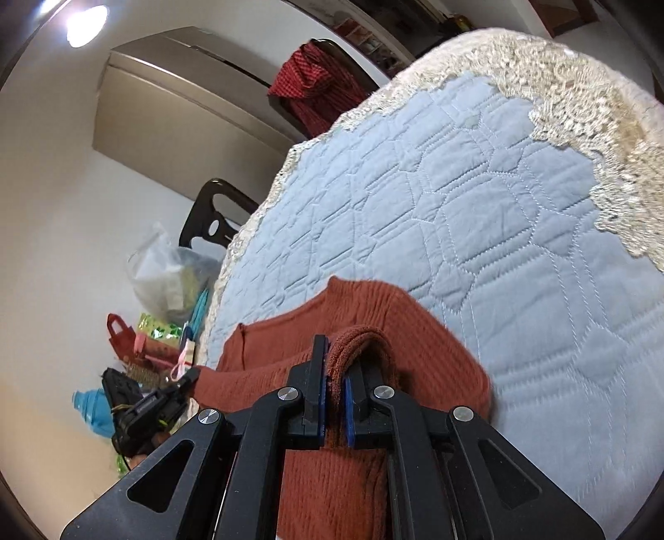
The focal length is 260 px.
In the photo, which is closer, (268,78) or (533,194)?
(533,194)

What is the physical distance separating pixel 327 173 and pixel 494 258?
25.9 centimetres

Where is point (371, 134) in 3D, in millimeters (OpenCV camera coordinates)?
(49, -172, 266)

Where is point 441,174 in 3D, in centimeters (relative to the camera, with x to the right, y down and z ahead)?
(7.8, -7.3, 15.6)

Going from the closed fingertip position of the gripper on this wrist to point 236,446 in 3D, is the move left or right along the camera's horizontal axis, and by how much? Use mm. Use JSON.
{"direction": "left", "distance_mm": 30}

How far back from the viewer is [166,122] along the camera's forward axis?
2.630ft

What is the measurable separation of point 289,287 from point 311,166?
211 millimetres

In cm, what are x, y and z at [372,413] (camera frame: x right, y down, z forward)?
(1.4, 4.4, 7.5)

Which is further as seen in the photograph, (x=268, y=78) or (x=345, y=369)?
(x=268, y=78)

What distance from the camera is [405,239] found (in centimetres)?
16.3

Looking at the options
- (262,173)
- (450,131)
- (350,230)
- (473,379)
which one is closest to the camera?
(473,379)

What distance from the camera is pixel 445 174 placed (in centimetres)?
15.2

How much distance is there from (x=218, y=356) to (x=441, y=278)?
38.4cm

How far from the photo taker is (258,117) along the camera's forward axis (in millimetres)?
851

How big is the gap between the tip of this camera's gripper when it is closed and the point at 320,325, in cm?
6.1

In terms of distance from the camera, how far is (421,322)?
12.2cm

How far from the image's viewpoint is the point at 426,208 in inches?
6.16

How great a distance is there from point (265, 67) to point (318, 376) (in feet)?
5.763

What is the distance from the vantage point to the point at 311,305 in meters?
0.211

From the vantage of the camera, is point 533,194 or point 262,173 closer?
point 533,194

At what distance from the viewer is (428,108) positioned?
196 mm

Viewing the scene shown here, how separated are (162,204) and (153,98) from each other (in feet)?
1.848

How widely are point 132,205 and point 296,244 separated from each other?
1.194 m

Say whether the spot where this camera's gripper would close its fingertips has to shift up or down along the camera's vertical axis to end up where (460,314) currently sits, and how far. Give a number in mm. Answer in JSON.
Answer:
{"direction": "up", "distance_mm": 19}

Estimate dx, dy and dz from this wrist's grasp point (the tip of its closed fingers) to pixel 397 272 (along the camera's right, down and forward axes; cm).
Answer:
(4.2, -4.1, 3.0)

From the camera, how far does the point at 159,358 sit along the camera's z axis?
2.434ft

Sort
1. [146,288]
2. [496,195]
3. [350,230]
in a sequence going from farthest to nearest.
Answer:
[146,288] → [350,230] → [496,195]
